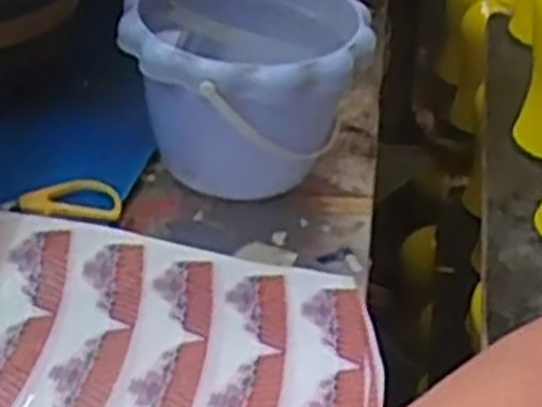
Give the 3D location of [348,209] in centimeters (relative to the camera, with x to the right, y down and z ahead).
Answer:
(5.1, 0.4, 64.3)

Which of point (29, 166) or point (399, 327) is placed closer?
point (29, 166)

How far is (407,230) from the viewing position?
1.256 m

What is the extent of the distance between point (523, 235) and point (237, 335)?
31.9cm

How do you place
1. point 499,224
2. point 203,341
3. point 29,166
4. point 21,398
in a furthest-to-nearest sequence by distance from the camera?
1. point 499,224
2. point 29,166
3. point 203,341
4. point 21,398

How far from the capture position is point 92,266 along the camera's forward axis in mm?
561

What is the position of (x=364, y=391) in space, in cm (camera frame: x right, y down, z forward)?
(4.9, 9.9, 51.0)

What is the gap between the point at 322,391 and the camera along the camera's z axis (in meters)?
0.508

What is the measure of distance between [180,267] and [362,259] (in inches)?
4.47

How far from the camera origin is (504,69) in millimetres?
1103

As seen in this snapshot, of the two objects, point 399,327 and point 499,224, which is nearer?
point 499,224

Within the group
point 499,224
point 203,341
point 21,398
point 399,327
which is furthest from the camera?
point 399,327

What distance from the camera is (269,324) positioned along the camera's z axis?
0.544m

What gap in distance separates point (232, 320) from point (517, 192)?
345 mm

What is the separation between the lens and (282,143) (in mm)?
579

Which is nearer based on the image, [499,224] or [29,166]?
[29,166]

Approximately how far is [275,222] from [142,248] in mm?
94

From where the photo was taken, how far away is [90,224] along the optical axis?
582 mm

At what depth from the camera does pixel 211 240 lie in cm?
59.1

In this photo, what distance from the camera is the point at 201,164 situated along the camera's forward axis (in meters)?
0.609

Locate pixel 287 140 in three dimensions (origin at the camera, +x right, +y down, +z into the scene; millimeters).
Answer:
(10, -38, 579)

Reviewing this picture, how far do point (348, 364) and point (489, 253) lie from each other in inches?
9.79

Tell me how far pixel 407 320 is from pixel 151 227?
0.761 m
